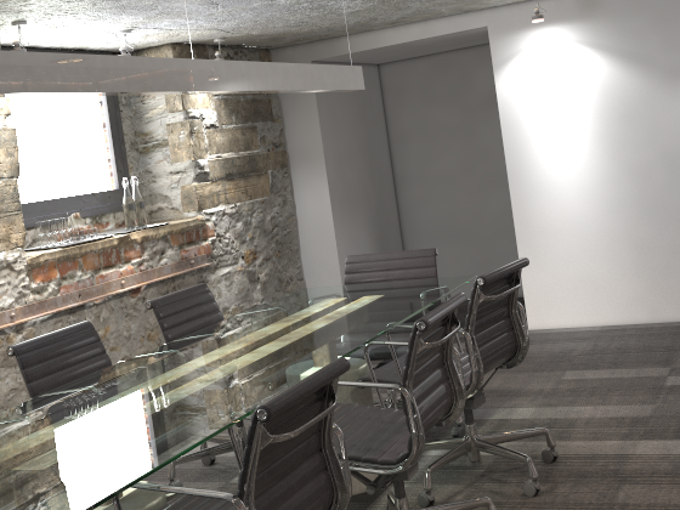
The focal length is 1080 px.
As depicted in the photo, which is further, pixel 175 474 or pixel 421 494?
pixel 175 474

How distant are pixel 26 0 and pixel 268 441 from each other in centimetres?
264

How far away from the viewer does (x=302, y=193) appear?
776 cm

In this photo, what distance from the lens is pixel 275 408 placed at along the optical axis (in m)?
2.39

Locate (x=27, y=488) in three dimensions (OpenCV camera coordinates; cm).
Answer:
(-70, 52, 243)

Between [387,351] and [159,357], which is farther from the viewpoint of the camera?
[387,351]

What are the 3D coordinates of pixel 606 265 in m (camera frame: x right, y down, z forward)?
(1.70, 0.06, 7.02)

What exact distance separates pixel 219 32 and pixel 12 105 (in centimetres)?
133

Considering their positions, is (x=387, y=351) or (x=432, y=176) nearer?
(x=387, y=351)

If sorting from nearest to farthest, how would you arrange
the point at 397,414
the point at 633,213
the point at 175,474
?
1. the point at 397,414
2. the point at 175,474
3. the point at 633,213

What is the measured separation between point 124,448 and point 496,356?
1925 mm

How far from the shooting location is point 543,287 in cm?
720

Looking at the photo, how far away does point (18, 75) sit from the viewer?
9.06 ft

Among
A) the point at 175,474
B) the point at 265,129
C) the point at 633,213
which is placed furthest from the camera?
the point at 265,129

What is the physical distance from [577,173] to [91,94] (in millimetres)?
4502

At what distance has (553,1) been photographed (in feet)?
22.6

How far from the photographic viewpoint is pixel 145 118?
6.60 metres

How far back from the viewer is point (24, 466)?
2.62m

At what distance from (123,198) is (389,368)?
8.79ft

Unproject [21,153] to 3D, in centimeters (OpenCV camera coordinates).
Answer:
(-170, -54, 565)

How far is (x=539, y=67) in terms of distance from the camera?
6992 millimetres

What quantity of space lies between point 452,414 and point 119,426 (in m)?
1.26

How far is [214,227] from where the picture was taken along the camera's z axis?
6.67m
